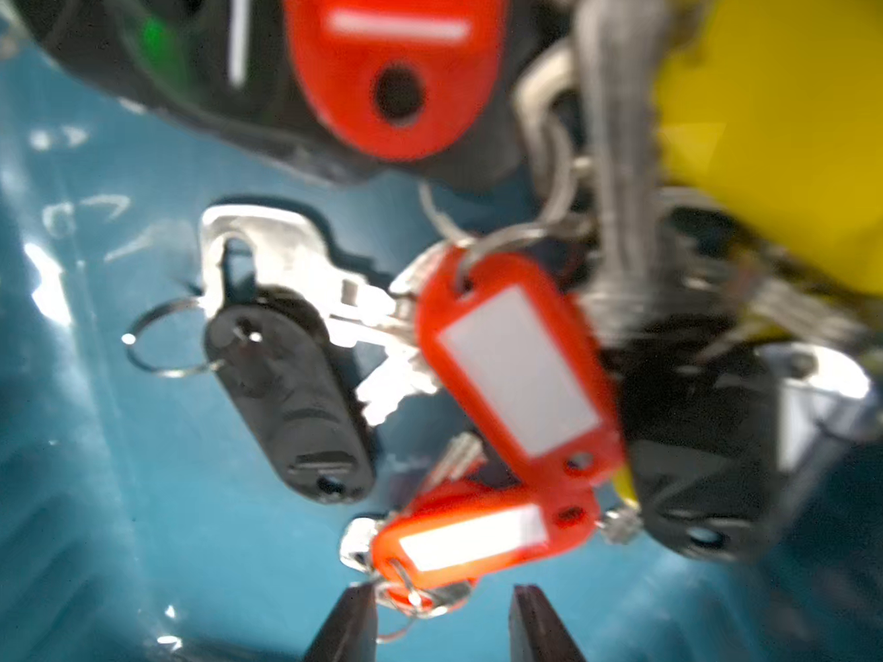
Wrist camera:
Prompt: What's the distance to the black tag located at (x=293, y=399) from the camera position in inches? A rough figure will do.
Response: 3

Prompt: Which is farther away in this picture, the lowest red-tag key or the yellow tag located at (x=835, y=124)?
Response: lowest red-tag key

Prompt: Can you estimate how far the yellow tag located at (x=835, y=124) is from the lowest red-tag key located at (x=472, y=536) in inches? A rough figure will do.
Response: 3

